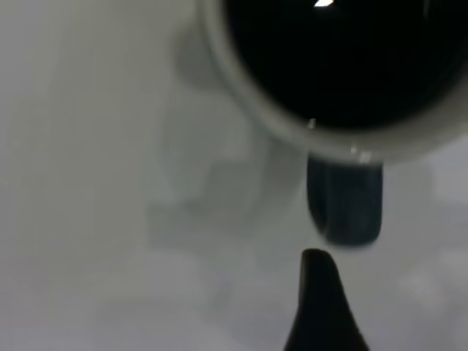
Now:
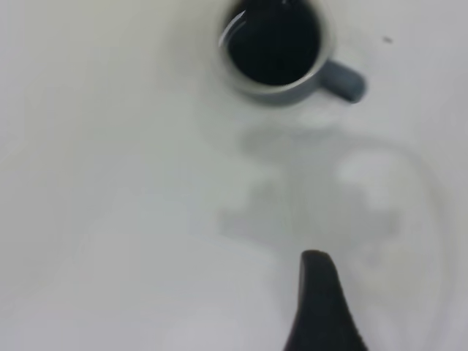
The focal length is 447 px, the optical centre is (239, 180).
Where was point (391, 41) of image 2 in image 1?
out of view
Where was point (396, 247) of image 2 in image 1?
out of view
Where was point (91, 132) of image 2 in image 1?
out of view
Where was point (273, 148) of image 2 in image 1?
out of view
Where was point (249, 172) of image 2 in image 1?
out of view
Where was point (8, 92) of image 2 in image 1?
out of view
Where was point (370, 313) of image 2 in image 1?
out of view
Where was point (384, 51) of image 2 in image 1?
out of view
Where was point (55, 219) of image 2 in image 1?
out of view
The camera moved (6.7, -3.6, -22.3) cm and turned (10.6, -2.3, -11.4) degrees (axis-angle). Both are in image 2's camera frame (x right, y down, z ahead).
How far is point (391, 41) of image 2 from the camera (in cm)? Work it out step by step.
Match in image 1: out of view, so can't triangulate
Estimated depth: about 39.4 cm
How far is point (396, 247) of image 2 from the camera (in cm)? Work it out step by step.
Match in image 1: out of view, so can't triangulate
Estimated depth: about 41.9 cm
